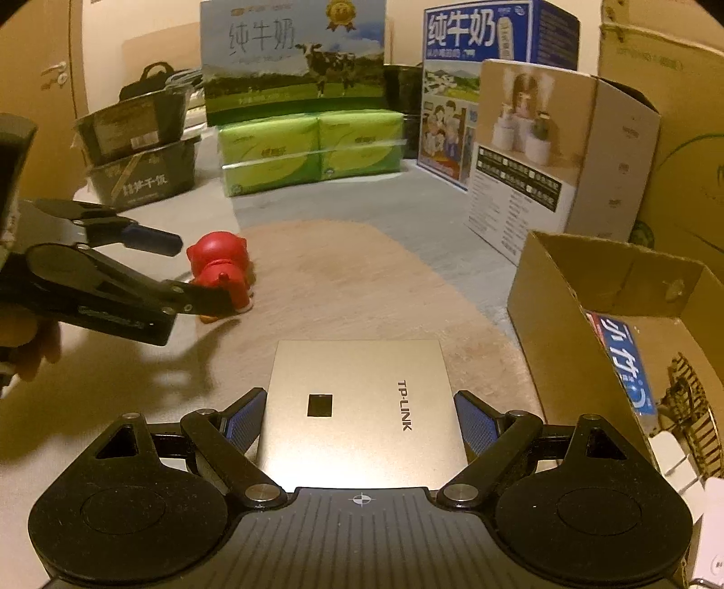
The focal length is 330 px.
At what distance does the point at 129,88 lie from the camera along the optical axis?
36.78 inches

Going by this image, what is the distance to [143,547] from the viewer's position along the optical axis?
1.41 inches

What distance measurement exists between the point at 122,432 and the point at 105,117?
1.614 ft

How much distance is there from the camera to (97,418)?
0.151m

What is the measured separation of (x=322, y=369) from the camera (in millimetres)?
145

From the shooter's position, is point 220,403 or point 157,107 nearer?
point 220,403

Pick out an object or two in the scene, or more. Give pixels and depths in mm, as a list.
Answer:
- gold box (362, 398): 133 mm

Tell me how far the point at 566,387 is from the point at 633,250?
14.2 cm

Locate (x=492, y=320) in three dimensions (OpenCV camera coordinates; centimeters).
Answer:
(9.3, 0.5, 22.3)

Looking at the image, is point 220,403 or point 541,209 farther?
point 541,209

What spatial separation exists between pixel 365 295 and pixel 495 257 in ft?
0.443

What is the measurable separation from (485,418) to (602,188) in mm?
226

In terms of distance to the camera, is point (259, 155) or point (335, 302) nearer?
point (335, 302)

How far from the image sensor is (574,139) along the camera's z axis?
18.0cm

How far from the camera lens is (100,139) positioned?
0.335m

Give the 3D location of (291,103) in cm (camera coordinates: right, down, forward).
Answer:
(-9.7, -30.0, 41.3)

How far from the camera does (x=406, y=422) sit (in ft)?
0.409

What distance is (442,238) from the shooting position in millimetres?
315
